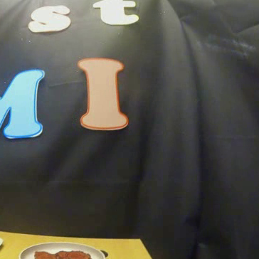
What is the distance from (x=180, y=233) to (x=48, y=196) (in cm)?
46.6

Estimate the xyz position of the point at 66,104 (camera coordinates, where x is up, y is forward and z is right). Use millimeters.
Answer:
(104, 784, -210)

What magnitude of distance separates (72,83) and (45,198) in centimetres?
47.4

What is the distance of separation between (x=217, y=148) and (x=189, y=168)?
0.123 m

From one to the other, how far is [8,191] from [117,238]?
421mm

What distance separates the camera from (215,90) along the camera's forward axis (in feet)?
2.573

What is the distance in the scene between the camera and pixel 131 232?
2.346ft

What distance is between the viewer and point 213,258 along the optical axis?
24.65 inches

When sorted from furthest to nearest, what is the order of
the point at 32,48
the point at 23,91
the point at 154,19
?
1. the point at 154,19
2. the point at 32,48
3. the point at 23,91

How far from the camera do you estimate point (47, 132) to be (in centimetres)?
74.9

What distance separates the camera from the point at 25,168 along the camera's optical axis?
0.710m

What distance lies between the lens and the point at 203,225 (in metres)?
0.693

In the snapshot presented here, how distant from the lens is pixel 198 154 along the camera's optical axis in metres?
0.745

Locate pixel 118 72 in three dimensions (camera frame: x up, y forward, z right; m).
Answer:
(0.242, 0.840, -0.028)

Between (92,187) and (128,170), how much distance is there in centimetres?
13.4

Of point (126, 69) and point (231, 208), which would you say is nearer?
point (231, 208)

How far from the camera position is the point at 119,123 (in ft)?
2.568

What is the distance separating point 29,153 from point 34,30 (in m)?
0.629

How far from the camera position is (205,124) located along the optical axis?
76.6cm

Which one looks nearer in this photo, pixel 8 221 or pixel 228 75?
pixel 8 221

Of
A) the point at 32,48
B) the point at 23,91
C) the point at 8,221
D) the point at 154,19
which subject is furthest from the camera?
the point at 154,19

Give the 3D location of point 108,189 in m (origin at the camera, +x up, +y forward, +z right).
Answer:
(-0.223, 0.733, -0.065)
